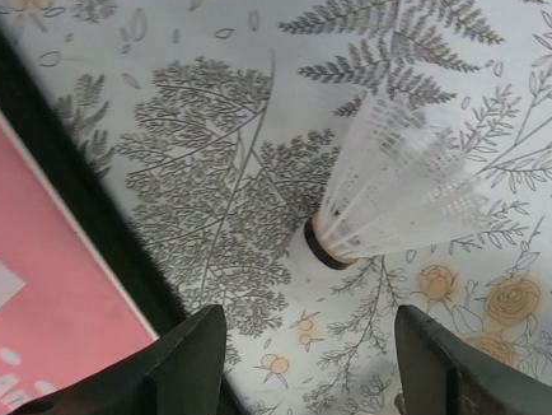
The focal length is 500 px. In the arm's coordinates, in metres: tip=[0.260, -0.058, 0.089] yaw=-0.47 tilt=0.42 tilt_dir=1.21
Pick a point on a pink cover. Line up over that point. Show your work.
Pink cover: at (15, 313)
Going straight down, the gripper lands at: (315, 241)
Gap right in the image ≈ -0.139 m
Gap up in the image ≈ -0.040 m
Image right, in the arm's axes = (cos(yaw), sin(yaw)) = (cos(-0.47), sin(-0.47)) = (0.892, -0.453)
Image up, in the arm's axes = (-sin(yaw), cos(yaw)) = (0.453, 0.892)
Move = gap right × image right + gap up × image up = -0.139 × (0.892, -0.453) + (-0.040) × (0.453, 0.892) = (-0.142, 0.027) m
Goal = tip + move = (0.260, -0.058) + (-0.142, 0.027) = (0.118, -0.031) m
Length of the move = √((-0.142)² + 0.027²) = 0.145 m
Lined up before the move (within 0.02 m)? 0.145 ≥ 0.02, so no
